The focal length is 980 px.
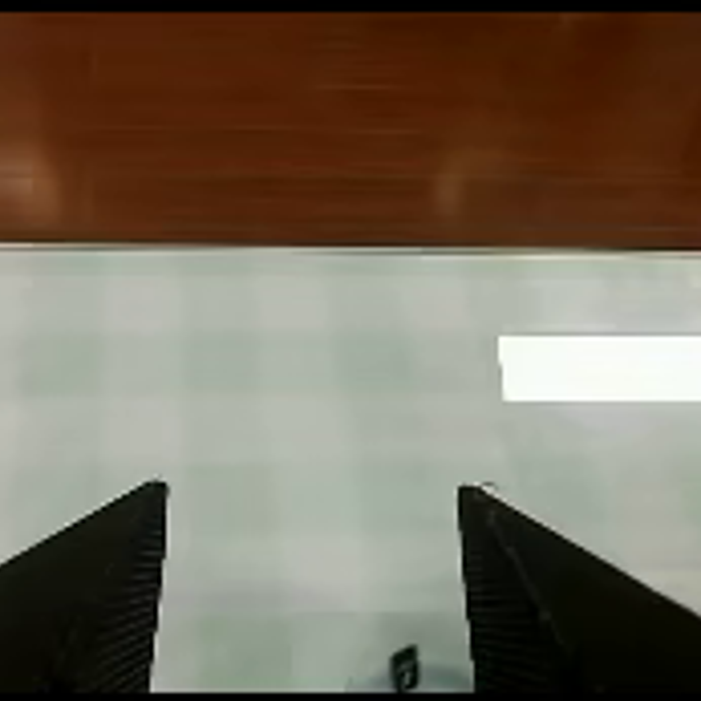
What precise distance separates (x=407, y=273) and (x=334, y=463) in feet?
0.418

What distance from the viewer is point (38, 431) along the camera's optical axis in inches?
17.52

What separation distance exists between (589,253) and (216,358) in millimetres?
225

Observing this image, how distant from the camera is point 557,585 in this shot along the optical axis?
0.294 ft

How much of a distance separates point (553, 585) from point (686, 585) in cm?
38.6

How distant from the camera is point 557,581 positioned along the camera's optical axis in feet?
0.296

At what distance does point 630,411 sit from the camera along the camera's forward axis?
0.497 metres

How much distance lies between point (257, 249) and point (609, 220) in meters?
0.205

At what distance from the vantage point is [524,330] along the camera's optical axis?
518mm

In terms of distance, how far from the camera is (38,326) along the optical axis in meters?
0.480

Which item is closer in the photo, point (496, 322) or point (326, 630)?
point (326, 630)

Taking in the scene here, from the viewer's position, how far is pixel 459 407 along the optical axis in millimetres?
485

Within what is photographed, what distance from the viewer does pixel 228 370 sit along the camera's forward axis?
0.479m

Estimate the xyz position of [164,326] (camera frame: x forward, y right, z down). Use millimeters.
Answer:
(491, -94, -12)

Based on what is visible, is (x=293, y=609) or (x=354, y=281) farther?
(x=354, y=281)

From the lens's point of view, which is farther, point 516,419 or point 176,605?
point 516,419

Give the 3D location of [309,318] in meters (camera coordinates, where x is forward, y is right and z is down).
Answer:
(0.506, -0.021, -0.017)

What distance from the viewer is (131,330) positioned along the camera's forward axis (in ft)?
1.594

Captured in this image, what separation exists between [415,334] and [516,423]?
70 millimetres

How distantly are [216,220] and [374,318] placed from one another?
0.345ft

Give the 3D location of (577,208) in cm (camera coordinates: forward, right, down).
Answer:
(56.5, 13.0, -8.2)
